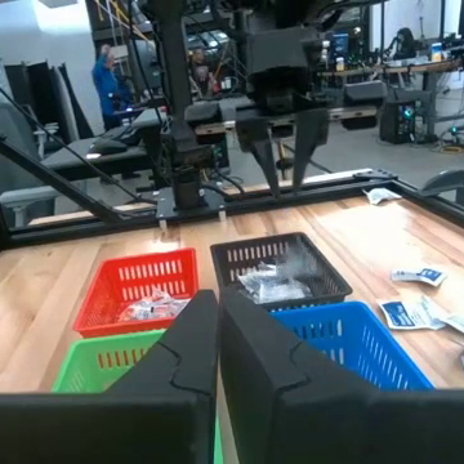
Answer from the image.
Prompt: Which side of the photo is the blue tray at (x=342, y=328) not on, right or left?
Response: left

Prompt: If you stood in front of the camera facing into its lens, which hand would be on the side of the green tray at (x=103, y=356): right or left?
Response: right

